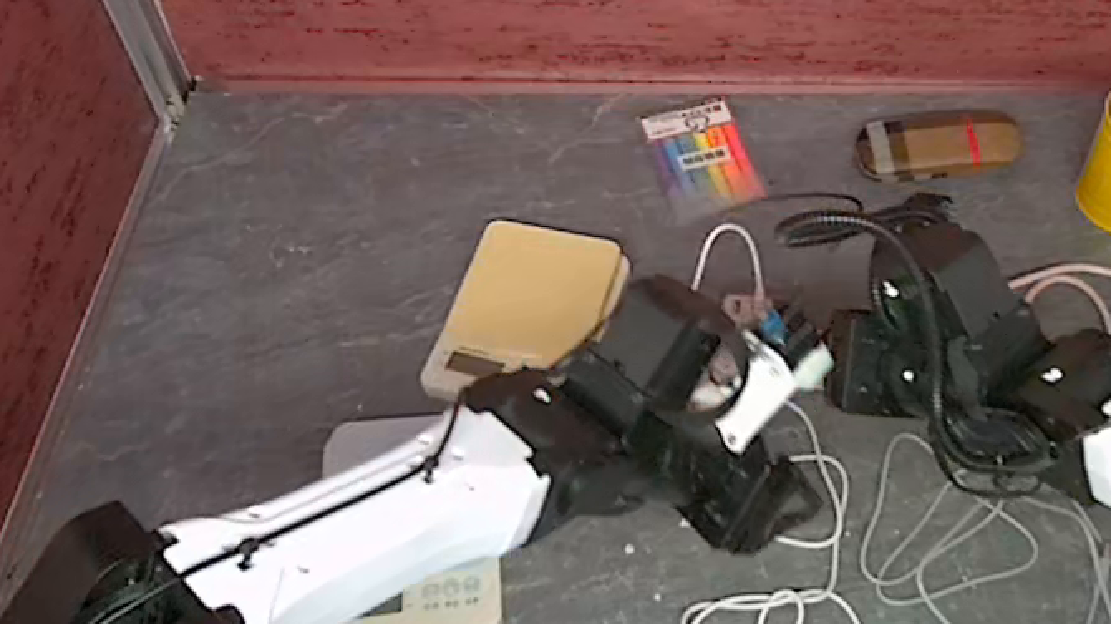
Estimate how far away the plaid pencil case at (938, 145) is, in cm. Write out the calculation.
Edge pixels: (852, 154), (1025, 136)
Real size ~ 17.5 cm
Size in pixels = sqrt((1025 - 852)**2 + (154 - 136)**2) = 174 px
Focal length ~ 1200 px
Distance = focal length * real size / size in pixels = 1200 * 17.5 / 174 = 120.7 cm
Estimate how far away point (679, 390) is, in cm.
68.3
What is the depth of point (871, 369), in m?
0.777
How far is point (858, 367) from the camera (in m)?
0.775
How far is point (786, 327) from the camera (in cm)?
74.6
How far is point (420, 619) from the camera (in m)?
0.873
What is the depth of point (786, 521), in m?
0.782
